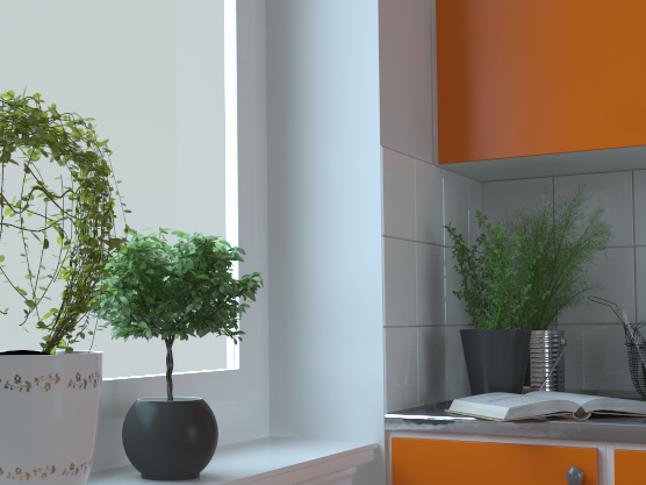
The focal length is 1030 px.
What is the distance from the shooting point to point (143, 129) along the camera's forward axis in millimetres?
1831

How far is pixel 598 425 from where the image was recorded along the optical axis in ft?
6.37

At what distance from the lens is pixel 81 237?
1.45 m

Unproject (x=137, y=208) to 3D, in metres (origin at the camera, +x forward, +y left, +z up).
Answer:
(1.80, 0.33, 0.06)

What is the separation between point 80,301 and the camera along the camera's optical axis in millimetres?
1452

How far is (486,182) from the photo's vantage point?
276 cm

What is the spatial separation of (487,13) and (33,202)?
1263mm

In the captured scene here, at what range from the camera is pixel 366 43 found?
2190mm

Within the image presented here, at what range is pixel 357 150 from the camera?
7.16 feet

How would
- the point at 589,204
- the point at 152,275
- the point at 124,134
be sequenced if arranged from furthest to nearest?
the point at 589,204
the point at 124,134
the point at 152,275

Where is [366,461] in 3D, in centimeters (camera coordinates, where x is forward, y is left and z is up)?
(209, -9, -44)

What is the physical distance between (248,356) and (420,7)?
2.97 feet

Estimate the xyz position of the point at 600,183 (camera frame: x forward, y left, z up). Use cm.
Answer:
(264, -67, 14)

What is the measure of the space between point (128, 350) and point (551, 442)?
0.82 metres

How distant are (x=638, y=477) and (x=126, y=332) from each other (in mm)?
969

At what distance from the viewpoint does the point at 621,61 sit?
7.48 ft

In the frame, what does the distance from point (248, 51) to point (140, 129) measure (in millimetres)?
434

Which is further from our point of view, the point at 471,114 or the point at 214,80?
the point at 471,114

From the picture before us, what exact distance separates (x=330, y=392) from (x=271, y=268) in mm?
301

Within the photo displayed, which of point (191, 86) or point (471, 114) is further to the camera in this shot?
point (471, 114)

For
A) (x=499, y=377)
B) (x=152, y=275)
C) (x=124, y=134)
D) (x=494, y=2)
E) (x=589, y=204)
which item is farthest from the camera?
(x=589, y=204)

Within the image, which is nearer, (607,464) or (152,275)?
(152,275)

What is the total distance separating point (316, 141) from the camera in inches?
87.6
